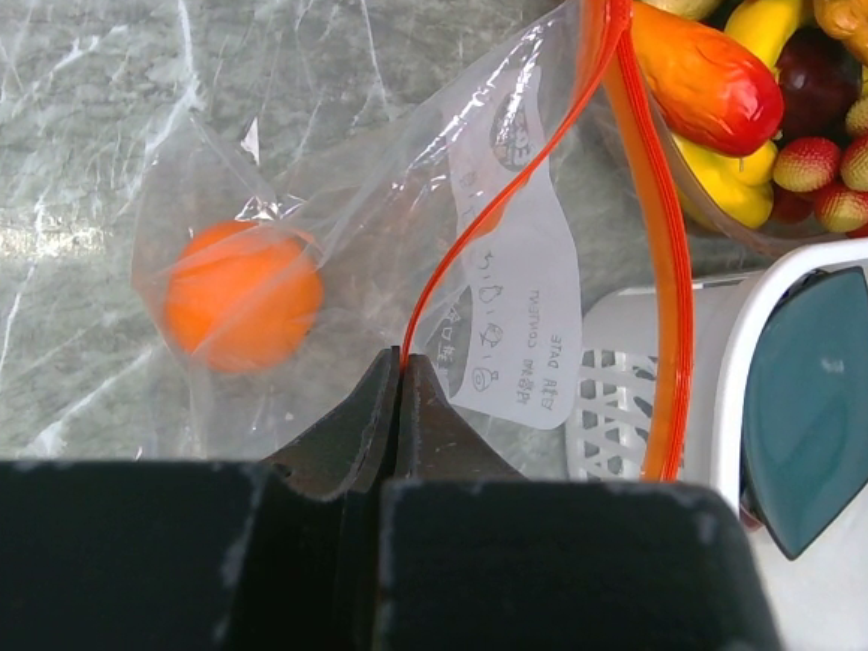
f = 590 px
is a 100 mm opening between the fingers too small for the orange at (244, 292)?
(A) Yes
(B) No
-> (B) No
Which direction, right or left, would a robot push the orange at (244, 292) to get it to the banana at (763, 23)?
(A) right
(B) left
-> (A) right
